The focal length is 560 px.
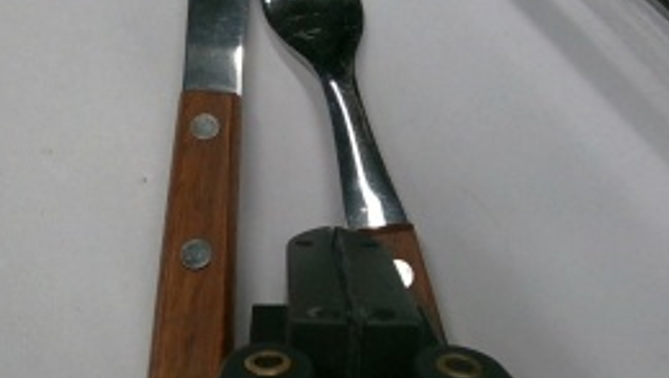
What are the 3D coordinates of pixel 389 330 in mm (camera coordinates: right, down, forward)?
(7, 18, 72)

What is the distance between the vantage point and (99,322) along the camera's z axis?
10.3cm

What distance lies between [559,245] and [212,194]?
73mm

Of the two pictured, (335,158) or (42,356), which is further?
(335,158)

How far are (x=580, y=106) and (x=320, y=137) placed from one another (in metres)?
0.061

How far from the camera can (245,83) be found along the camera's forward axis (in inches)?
5.05

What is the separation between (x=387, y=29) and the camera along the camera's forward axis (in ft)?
0.455

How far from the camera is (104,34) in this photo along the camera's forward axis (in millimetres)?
129

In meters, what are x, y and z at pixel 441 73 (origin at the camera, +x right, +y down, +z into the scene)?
(0.024, -0.027, 0.135)

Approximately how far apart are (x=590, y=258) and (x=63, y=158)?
113mm

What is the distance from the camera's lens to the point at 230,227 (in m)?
0.107

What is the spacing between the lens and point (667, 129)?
13.7 centimetres

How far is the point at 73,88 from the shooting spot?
0.123 m

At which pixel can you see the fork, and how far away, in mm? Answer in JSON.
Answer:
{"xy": [335, 65], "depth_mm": 130}

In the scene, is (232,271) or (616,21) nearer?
(232,271)

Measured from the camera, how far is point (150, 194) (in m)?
0.115

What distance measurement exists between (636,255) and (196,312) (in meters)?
0.093

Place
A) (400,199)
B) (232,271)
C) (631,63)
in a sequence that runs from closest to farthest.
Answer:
(232,271) → (400,199) → (631,63)
